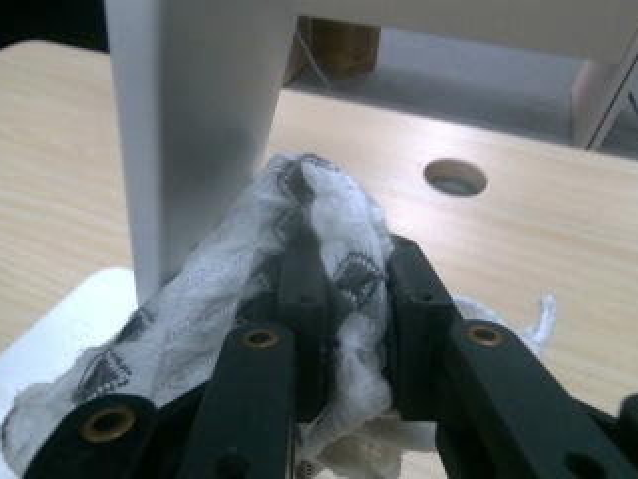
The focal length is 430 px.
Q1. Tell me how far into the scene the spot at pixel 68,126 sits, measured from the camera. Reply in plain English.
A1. Roughly 389 mm from the viewpoint.

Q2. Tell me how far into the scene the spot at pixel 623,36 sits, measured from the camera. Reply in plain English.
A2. Roughly 1226 mm from the viewpoint.

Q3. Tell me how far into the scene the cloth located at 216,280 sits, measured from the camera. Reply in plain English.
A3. Roughly 97 mm from the viewpoint.

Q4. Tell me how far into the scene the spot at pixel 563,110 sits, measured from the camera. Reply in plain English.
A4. Roughly 1737 mm from the viewpoint.

